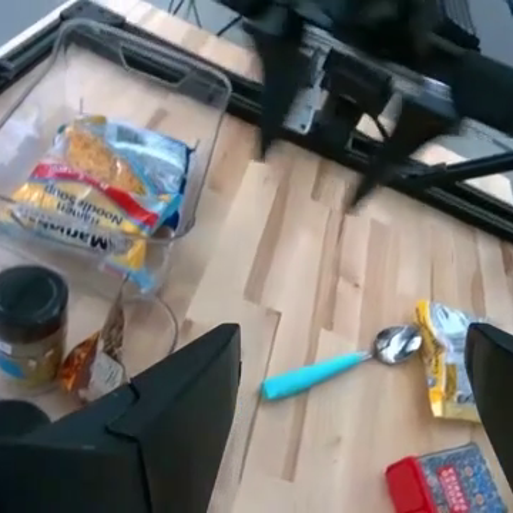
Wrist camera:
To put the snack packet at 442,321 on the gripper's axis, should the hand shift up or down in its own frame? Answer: The gripper should go down.
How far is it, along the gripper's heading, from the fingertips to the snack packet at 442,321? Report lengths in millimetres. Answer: Roughly 351 millimetres.
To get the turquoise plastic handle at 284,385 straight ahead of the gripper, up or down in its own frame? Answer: You'd move down.
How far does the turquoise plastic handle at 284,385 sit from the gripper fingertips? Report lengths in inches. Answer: Around 12.4 inches, I'd say.
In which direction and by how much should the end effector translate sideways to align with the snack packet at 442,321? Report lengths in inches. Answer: Something like 5.0 inches to the right.
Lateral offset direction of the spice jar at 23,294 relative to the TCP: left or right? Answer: For the spice jar at 23,294, it's left.
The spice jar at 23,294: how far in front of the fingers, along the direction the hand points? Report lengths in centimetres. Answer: 14.9 centimetres from the fingertips.
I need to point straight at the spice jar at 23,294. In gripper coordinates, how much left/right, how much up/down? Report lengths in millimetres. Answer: It's 182 millimetres to the left and 55 millimetres down.
